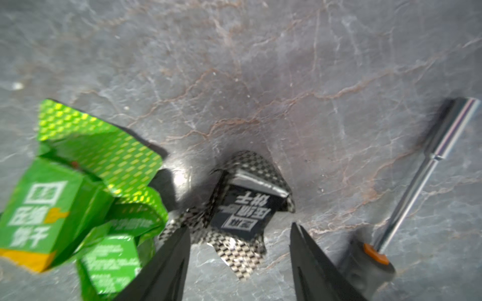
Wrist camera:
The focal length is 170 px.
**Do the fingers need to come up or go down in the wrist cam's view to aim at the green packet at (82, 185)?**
Up.

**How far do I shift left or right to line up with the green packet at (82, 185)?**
Left: 0.073 m.

